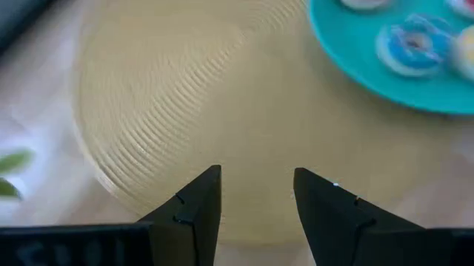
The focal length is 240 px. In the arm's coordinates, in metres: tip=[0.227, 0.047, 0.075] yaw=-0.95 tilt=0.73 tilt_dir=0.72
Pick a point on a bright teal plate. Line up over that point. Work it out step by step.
Bright teal plate: at (346, 29)
Where the gripper would land: (261, 199)
Offset right in the image ≈ 0.079 m
Offset up in the image ≈ 0.141 m
Image right, in the arm's axes = (cos(yaw), sin(yaw)) = (cos(-0.95), sin(-0.95)) = (0.582, -0.813)
Image up, in the arm's axes = (-sin(yaw), cos(yaw)) = (0.813, 0.582)
Move = offset right · image right + offset up · image up = 0.079 · (0.582, -0.813) + 0.141 · (0.813, 0.582) = (0.161, 0.018) m
Target = tip + move = (0.227, 0.047) + (0.161, 0.018) = (0.388, 0.065) m
Length of the move = √(0.161² + 0.018²) = 0.162 m
Lined up before the move (within 0.02 m)? 0.162 ≥ 0.02, so no
